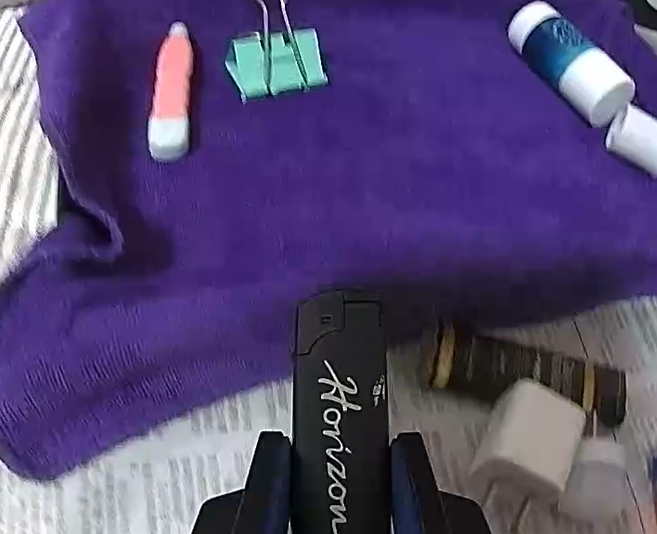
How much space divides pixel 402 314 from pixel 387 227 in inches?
1.71

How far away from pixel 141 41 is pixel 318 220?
132 mm

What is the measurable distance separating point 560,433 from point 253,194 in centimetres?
13.8

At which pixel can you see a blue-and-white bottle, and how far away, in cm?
[571,65], 27.2 cm

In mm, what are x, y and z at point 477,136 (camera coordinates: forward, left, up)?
(258, -70, 62)

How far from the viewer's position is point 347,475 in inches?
4.26

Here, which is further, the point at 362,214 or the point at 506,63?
the point at 506,63

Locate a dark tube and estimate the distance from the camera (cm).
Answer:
[520, 374], 18.2 cm

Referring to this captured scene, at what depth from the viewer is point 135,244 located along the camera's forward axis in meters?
0.187

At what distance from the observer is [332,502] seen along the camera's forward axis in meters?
0.105

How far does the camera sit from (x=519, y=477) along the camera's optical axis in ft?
0.502

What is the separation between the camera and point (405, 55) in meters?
0.288

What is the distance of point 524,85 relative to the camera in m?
0.293

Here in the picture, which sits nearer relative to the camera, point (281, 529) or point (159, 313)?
point (281, 529)

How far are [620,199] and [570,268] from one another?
97 millimetres

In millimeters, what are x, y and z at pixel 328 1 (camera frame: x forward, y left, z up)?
(287, 1, 145)

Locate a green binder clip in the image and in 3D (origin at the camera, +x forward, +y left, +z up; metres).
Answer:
(275, 59), at (0.245, 0.024, 0.094)

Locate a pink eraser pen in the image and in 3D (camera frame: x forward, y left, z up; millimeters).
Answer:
[173, 92], at (226, 65, 74)

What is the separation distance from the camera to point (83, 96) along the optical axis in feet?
0.648

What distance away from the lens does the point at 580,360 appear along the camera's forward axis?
18.8 centimetres

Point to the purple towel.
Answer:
(394, 199)

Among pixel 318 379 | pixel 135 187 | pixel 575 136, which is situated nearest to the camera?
pixel 318 379

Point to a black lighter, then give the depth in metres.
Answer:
(341, 441), 0.112 metres
